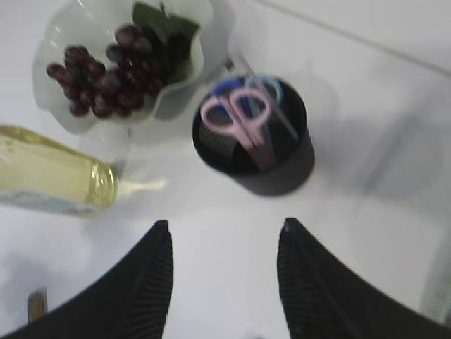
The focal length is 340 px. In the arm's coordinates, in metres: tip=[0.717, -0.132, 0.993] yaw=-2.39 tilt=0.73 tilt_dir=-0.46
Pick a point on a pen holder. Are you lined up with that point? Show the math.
Pen holder: at (280, 178)
Going straight down, the gripper lands at: (287, 238)
Offset right in the image ≈ 0.004 m
Offset up in the image ≈ 0.044 m
Image right, in the arm's axes = (cos(yaw), sin(yaw)) = (cos(-2.39), sin(-2.39)) = (-0.731, -0.683)
Image up, in the arm's axes = (-sin(yaw), cos(yaw)) = (0.683, -0.731)
Move = offset right · image right + offset up · image up = 0.004 · (-0.731, -0.683) + 0.044 · (0.683, -0.731) = (0.027, -0.035) m
Goal = tip + move = (0.717, -0.132) + (0.027, -0.035) = (0.744, -0.167) m
Distance to move = √(0.027² + (-0.035)²) = 0.044 m
Lined up (within 0.02 m)? 0.044 ≥ 0.02, so no
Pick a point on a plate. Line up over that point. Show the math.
Plate: at (60, 42)
Going straight down, the gripper lands at: (287, 238)
Offset right in the image ≈ -0.264 m
Offset up in the image ≈ 0.240 m
Image right, in the arm's axes = (cos(yaw), sin(yaw)) = (cos(-2.39), sin(-2.39)) = (-0.731, -0.683)
Image up, in the arm's axes = (-sin(yaw), cos(yaw)) = (0.683, -0.731)
Move = offset right · image right + offset up · image up = -0.264 · (-0.731, -0.683) + 0.240 · (0.683, -0.731) = (0.357, 0.005) m
Goal = tip + move = (0.717, -0.132) + (0.357, 0.005) = (1.074, -0.127) m
Distance to move = √(0.357² + 0.005²) = 0.357 m
Lined up before the move (within 0.02 m)? 0.357 ≥ 0.02, so no
